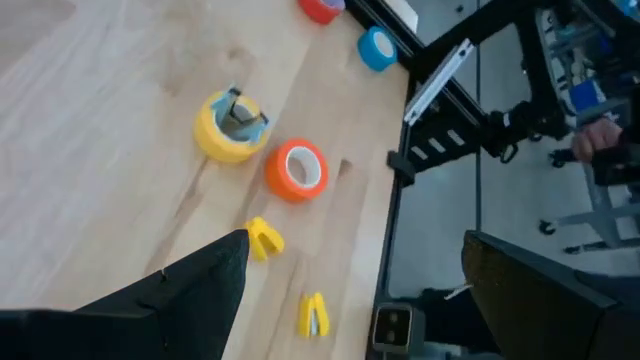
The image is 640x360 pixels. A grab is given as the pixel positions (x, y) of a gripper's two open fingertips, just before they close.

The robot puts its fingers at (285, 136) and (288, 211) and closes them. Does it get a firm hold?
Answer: Yes

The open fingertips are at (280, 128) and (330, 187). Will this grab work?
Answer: No

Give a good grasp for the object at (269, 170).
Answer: [[272, 138], [312, 208]]

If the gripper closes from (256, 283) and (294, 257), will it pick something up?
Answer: No

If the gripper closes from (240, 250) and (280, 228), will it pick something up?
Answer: Yes

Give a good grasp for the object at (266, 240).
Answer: [[241, 251], [277, 226]]

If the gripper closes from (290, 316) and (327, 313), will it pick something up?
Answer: Yes

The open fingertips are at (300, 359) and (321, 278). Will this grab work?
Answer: Yes

